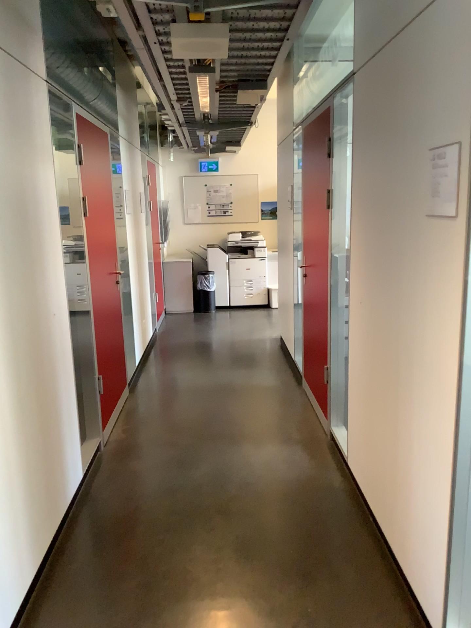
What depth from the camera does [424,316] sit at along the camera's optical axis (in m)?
1.76

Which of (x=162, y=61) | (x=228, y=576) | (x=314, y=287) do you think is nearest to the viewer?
(x=228, y=576)

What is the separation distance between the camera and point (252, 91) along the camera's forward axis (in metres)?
3.36

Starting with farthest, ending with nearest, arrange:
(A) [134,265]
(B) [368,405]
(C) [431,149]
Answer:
(A) [134,265] > (B) [368,405] > (C) [431,149]

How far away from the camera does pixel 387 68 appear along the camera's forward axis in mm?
2043

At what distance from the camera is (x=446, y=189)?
61.7 inches

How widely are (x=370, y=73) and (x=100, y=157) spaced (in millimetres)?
2037

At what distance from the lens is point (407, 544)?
6.59 ft

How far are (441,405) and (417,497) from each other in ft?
1.41

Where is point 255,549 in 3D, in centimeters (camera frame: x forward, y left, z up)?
(237, -9, -110)

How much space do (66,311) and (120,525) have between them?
1.11m

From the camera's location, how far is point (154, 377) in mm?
4789

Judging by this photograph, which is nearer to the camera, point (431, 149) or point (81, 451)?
point (431, 149)

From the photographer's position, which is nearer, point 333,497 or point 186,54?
point 186,54

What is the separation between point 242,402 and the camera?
4.13 meters

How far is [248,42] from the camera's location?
8.55 ft

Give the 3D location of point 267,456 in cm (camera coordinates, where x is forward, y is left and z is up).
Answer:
(323, -20, -93)

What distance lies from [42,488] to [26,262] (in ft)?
3.18

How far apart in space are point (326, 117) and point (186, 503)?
7.76 feet

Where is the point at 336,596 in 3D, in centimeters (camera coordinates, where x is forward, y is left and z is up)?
(208, -41, -116)

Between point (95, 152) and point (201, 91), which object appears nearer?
point (201, 91)

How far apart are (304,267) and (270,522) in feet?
6.25

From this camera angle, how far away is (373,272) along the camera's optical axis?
235cm
